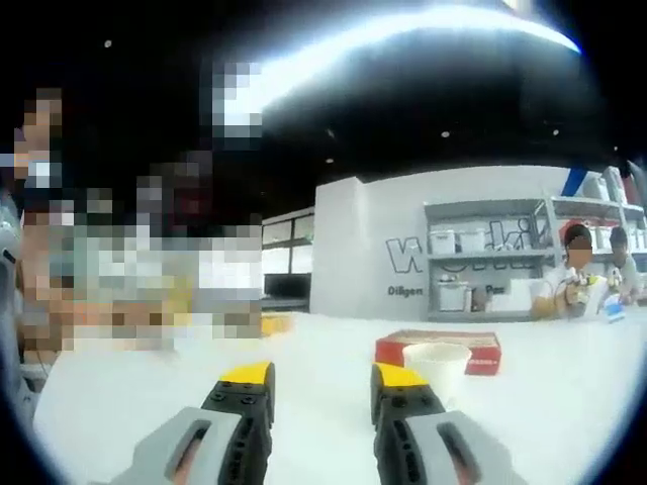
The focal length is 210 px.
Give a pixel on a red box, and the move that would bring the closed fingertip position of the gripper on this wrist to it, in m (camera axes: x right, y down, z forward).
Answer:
[483, 347], offset (0.252, 0.083, 0.125)

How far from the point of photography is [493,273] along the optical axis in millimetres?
2009

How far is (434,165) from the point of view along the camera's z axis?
250.1cm

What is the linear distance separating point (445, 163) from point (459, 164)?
0.749 ft

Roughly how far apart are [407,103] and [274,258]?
3.757 metres

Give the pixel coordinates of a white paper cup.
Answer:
(437, 360)

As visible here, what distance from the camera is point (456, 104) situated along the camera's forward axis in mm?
1424

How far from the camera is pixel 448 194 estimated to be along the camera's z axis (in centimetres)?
244.4

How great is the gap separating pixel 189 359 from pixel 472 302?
224.5cm

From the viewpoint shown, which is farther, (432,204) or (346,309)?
(346,309)

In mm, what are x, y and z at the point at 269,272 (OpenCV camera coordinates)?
(-1133, 209, 4452)

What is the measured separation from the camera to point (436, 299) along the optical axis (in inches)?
75.76

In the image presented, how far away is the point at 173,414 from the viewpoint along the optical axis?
124 millimetres

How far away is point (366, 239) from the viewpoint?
2972 millimetres

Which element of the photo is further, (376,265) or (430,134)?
(376,265)

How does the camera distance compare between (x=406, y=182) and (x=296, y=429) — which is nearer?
(x=296, y=429)

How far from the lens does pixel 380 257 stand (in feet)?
9.383

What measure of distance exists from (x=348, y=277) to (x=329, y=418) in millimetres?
2780

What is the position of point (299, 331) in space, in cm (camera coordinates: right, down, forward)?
(-7.3, 22.4, 65.9)
